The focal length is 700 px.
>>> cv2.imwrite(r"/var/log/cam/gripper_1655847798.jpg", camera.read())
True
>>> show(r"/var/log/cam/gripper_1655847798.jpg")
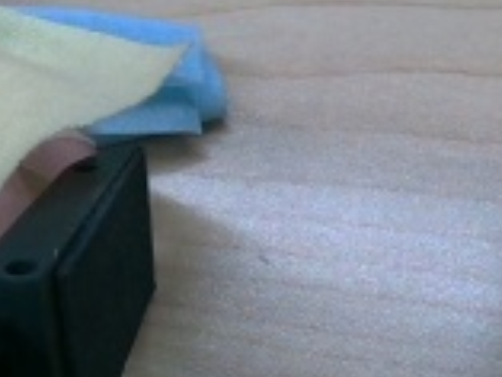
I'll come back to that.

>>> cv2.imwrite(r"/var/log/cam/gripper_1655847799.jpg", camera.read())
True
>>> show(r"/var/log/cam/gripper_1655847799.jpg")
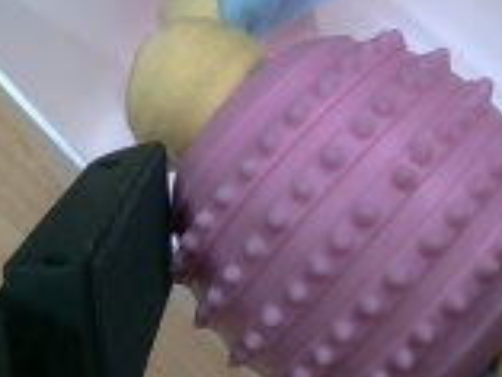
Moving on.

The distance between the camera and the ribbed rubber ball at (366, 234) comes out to 8.6 cm.
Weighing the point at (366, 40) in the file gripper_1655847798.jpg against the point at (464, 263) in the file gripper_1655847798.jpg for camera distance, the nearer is the point at (464, 263) in the file gripper_1655847798.jpg.
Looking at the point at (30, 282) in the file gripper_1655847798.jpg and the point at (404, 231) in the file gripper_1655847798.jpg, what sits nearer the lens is the point at (30, 282) in the file gripper_1655847798.jpg.
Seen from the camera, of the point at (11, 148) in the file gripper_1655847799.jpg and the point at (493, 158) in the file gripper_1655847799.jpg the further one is the point at (11, 148) in the file gripper_1655847799.jpg.
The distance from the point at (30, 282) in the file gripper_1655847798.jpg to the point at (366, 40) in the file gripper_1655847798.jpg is 8.2 cm.
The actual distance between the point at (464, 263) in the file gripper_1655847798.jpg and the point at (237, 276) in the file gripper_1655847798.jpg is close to 3.5 cm.
